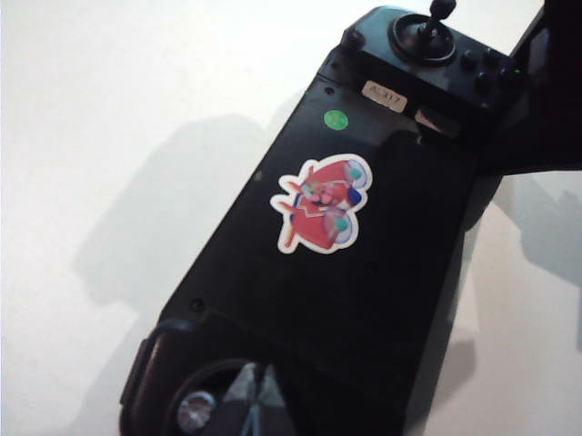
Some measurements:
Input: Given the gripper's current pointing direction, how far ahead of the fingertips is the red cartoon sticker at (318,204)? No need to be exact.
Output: 7 cm
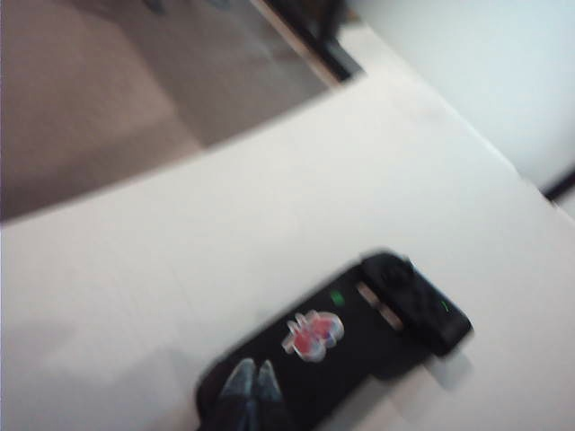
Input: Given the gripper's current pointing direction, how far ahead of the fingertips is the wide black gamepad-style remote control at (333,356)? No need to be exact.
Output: 16 cm
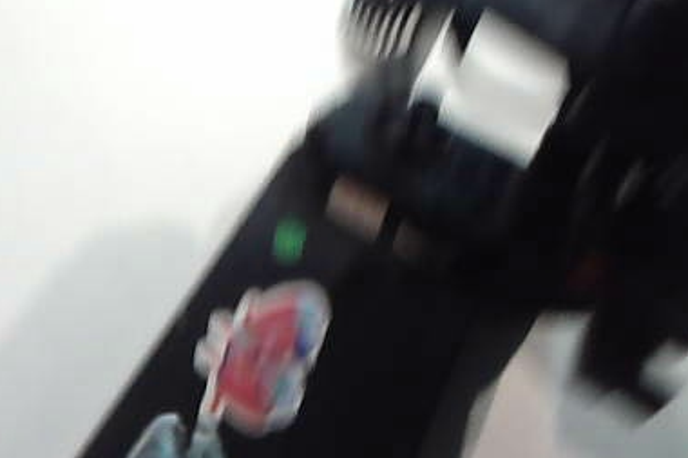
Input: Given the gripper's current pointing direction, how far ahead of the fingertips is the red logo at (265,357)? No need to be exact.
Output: 12 cm
